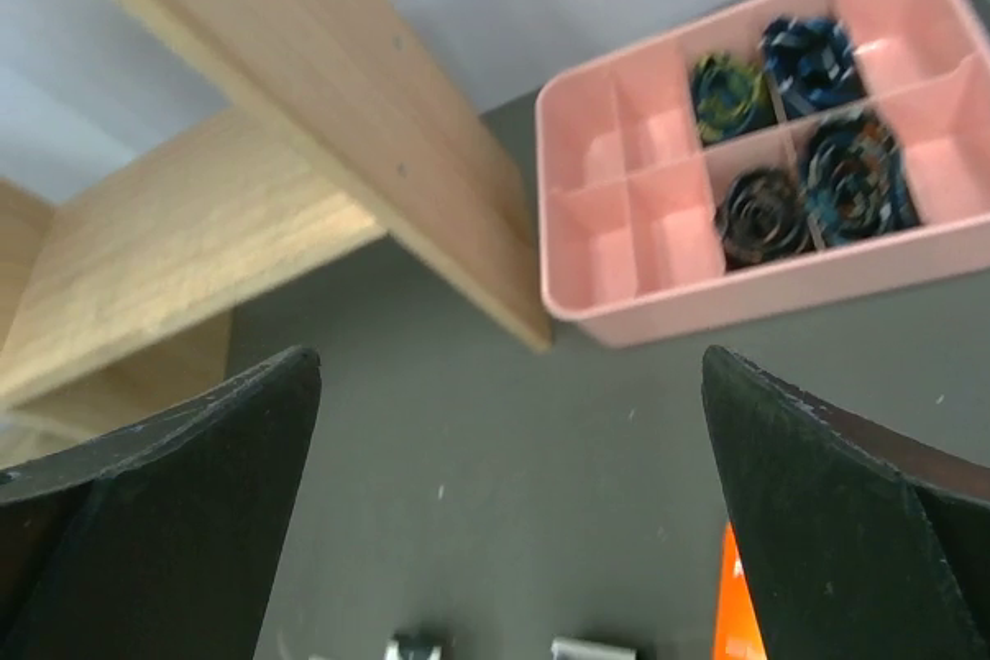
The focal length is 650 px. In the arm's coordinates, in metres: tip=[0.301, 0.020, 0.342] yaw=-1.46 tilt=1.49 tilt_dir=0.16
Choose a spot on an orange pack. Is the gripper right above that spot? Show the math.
Orange pack: pixel (739, 618)
Spot straight below the gripper: (758, 576)
Error right in the image ≈ -0.012 m
Error up in the image ≈ -0.024 m
Image right, in the arm's axes = (cos(yaw), sin(yaw)) = (cos(-1.46), sin(-1.46)) = (0.111, -0.994)
Image up, in the arm's axes = (-sin(yaw), cos(yaw)) = (0.994, 0.111)
Move = error right · image right + error up · image up = -0.012 · (0.111, -0.994) + (-0.024) · (0.994, 0.111) = (-0.025, 0.009) m
Target = tip + move = (0.301, 0.020) + (-0.025, 0.009) = (0.276, 0.029) m
Distance to move = √((-0.025)² + 0.009²) = 0.027 m
Lined up (within 0.02 m)? 0.027 ≥ 0.02, so no
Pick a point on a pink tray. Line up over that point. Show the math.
Pink tray: pixel (632, 258)
Spot straight below the gripper: (758, 576)
Error right in the image ≈ -0.044 m
Error up in the image ≈ 0.224 m
Image right, in the arm's axes = (cos(yaw), sin(yaw)) = (cos(-1.46), sin(-1.46)) = (0.111, -0.994)
Image up, in the arm's axes = (-sin(yaw), cos(yaw)) = (0.994, 0.111)
Move = error right · image right + error up · image up = -0.044 · (0.111, -0.994) + 0.224 · (0.994, 0.111) = (0.218, 0.069) m
Target = tip + move = (0.301, 0.020) + (0.218, 0.069) = (0.519, 0.089) m
Distance to move = √(0.218² + 0.069²) = 0.229 m
Lined up to begin with (within 0.02 m)? 0.229 ≥ 0.02, so no
